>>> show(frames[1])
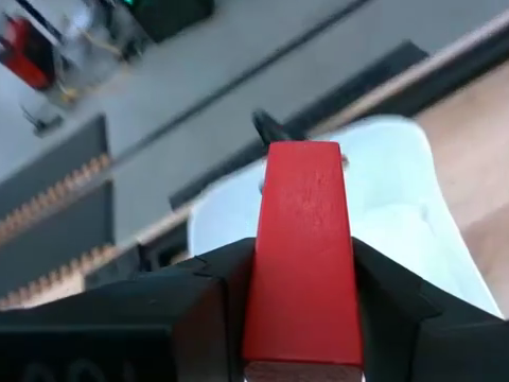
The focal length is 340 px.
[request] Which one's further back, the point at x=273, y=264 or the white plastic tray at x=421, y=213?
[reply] the white plastic tray at x=421, y=213
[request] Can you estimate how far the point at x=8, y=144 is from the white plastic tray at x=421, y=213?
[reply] ~123.3 inches
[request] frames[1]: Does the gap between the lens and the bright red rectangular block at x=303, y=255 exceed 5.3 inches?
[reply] no
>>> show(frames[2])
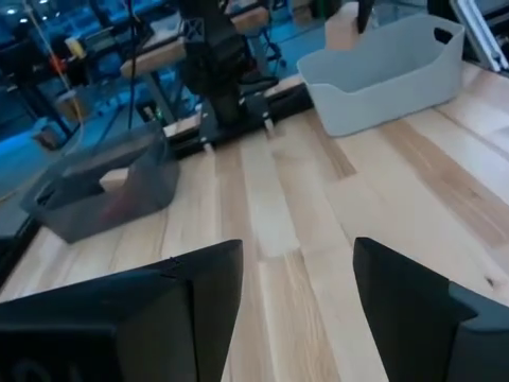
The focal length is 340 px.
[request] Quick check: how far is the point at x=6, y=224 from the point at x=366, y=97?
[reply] ~131.1 inches
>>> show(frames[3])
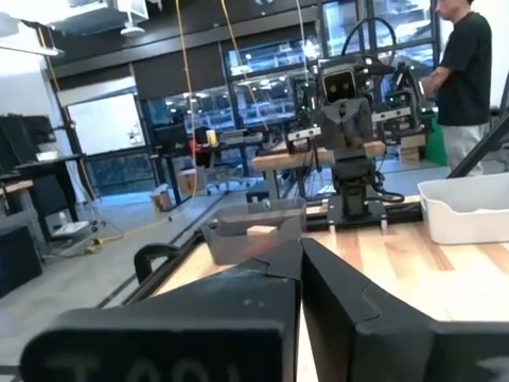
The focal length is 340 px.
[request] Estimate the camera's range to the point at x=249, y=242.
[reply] ~25.5 inches
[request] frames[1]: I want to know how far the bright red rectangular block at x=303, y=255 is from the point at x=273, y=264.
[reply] ~0.3 inches
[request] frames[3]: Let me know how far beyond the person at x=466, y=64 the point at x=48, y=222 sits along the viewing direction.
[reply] ~93.2 inches
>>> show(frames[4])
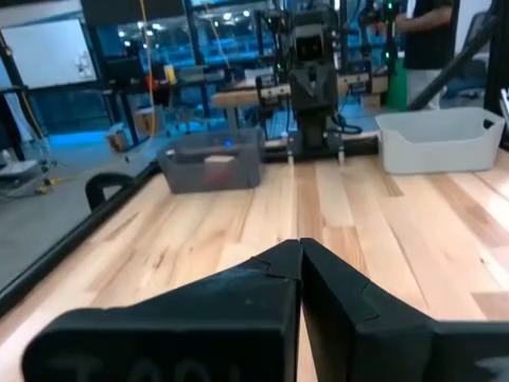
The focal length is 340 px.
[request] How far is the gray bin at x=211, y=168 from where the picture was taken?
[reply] ~25.0 inches
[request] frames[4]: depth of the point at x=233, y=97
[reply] ~79.0 inches
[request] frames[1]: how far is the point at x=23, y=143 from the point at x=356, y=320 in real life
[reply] ~119.1 inches
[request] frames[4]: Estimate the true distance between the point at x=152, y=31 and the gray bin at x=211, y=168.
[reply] ~162.6 inches
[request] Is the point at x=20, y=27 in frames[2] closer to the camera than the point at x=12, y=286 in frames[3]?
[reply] no
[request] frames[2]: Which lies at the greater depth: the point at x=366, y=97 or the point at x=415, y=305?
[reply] the point at x=366, y=97
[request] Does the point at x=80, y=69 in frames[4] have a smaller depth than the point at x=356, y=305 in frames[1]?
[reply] no
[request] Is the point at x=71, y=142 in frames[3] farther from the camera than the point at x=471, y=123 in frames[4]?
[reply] yes
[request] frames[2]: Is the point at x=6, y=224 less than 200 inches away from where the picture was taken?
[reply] yes
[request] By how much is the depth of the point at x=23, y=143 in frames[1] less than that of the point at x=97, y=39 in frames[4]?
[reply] 62.3 inches
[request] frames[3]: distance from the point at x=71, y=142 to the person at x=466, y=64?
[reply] ~178.3 inches
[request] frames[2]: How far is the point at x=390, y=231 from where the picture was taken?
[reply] ~12.0 inches
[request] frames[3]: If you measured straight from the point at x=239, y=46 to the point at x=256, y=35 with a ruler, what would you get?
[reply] ~10.2 inches
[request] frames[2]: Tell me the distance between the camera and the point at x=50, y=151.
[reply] ~159.4 inches
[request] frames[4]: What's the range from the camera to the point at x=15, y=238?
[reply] ~104.2 inches
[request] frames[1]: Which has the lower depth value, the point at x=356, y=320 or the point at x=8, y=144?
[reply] the point at x=356, y=320
